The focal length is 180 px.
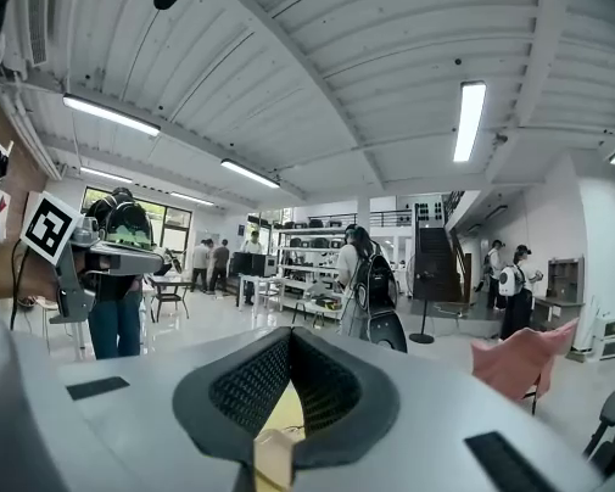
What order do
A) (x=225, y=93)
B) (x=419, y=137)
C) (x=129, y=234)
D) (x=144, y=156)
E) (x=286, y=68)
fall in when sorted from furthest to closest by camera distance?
(x=144, y=156), (x=419, y=137), (x=225, y=93), (x=286, y=68), (x=129, y=234)

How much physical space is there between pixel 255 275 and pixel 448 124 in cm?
405.5

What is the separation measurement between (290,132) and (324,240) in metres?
2.309

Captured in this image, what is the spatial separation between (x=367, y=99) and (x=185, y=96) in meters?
2.060

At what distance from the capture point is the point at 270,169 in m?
3.484

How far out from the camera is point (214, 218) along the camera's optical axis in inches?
196.26

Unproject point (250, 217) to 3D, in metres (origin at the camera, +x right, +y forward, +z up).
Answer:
(-1.623, 5.021, 0.813)

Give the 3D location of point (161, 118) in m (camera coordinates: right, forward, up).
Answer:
(-1.999, 1.762, 1.764)

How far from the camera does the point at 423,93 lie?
137.9 centimetres

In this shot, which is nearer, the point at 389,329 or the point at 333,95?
the point at 389,329

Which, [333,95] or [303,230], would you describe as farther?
[303,230]

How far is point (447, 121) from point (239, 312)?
15.211ft

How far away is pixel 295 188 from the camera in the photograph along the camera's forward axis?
13.968ft

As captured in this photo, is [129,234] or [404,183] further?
[404,183]

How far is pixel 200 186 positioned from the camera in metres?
4.185

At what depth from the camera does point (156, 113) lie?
5.425ft

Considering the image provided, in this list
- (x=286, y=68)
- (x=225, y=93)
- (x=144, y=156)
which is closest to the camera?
(x=286, y=68)

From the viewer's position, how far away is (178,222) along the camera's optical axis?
4.771 metres

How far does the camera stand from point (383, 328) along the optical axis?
1380 mm

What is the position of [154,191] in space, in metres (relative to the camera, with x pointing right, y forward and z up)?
(-4.539, 4.278, 1.588)

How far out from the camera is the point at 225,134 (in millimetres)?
2302

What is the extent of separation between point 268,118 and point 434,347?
3.911 meters

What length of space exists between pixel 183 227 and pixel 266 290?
332.6cm
